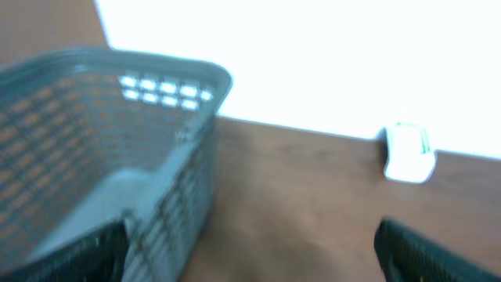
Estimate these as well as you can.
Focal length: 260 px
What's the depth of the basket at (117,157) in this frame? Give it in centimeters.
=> 50.9
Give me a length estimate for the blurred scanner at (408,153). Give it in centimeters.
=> 13.5
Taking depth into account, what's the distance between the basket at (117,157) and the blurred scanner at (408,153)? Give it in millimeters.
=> 604
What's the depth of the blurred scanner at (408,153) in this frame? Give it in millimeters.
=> 537
